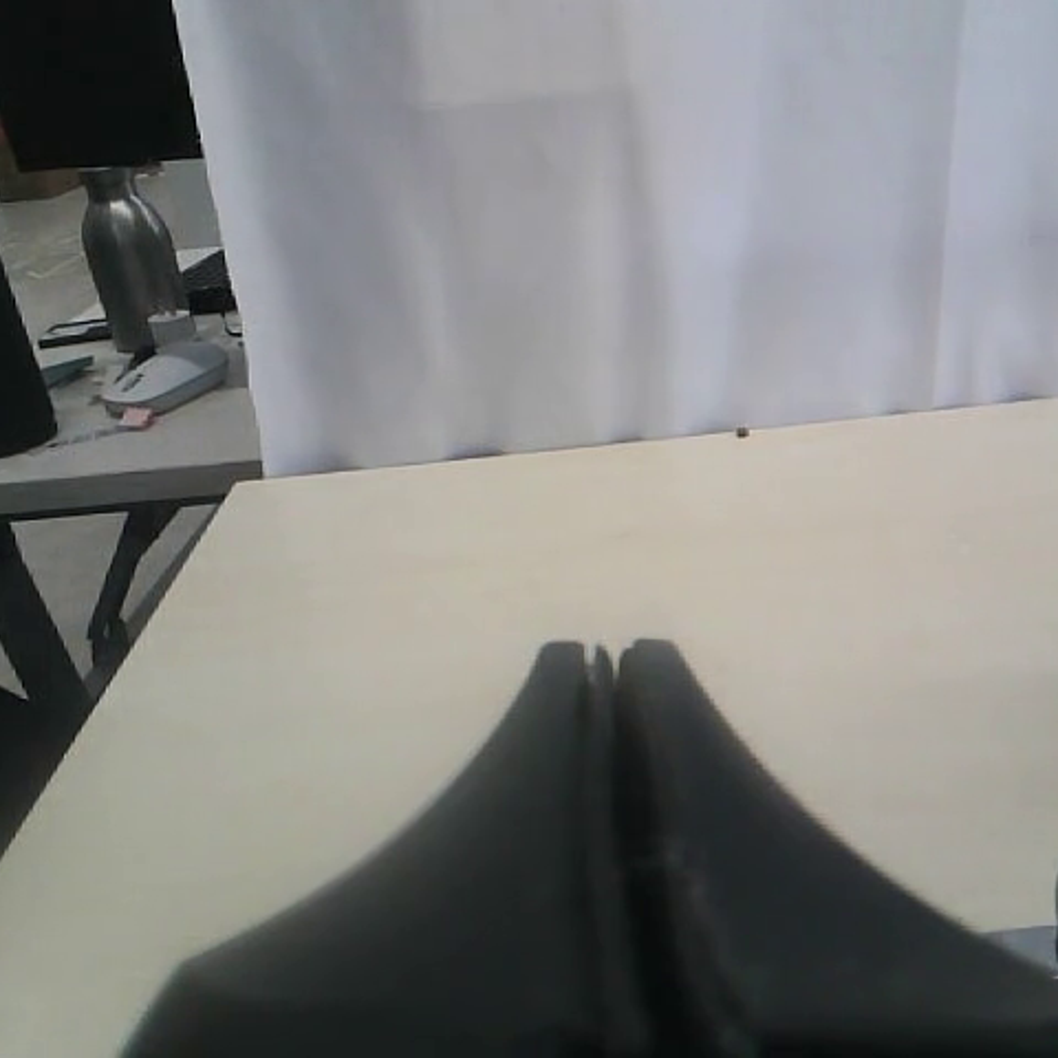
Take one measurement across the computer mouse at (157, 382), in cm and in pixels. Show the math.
Actual size ≈ 11.4 cm
Opposite edges: (108, 407), (223, 350)
Size in pixels = √((223 - 108)² + (407 - 350)²) = 128 px
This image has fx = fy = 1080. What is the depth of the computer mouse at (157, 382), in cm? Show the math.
Depth = focal length × actual size / size in pixels = 1080 × 11.4 / 128 = 96.2 cm
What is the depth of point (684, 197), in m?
0.619
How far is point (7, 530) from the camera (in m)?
0.909
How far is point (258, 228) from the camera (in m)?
0.618
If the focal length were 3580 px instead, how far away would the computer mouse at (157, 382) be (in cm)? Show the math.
Depth = focal length × actual size / size in pixels = 3580 × 11.4 / 128 = 318.8 cm
